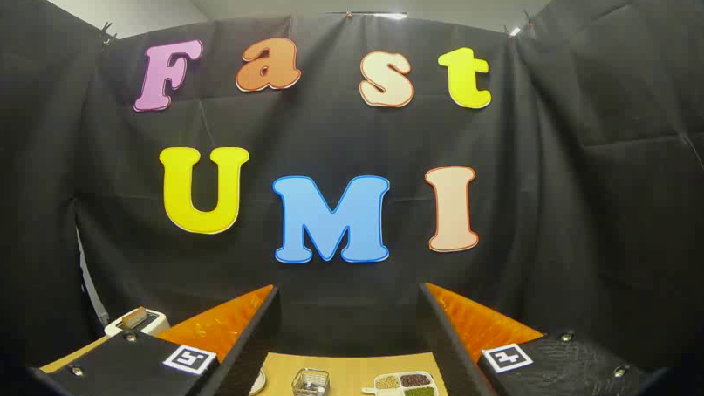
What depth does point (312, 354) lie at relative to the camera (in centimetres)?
82.3

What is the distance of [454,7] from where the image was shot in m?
1.74

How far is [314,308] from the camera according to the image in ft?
2.72

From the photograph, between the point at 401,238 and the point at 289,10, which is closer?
the point at 401,238

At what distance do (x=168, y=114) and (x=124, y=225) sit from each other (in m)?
0.50

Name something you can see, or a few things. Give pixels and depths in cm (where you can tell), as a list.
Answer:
- small clear square cup (310, 387)
- white box (135, 322): 54.8 cm
- white divided dish (406, 389)

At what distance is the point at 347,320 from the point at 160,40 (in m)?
1.43

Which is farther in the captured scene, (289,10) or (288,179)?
(289,10)

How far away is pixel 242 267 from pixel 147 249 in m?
0.38

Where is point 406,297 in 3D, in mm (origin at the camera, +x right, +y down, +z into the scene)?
(168, 363, 840)

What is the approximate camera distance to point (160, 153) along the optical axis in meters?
0.81

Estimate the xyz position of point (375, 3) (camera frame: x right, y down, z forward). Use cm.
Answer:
(19.7, -182.9, 183.7)

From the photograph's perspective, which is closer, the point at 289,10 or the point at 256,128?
the point at 256,128

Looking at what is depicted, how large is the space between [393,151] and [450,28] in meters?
0.63

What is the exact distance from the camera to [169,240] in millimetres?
814

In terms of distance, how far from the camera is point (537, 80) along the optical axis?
75.1 cm

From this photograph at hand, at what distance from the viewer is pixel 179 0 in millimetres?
1509

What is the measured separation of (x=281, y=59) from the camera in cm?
84.0
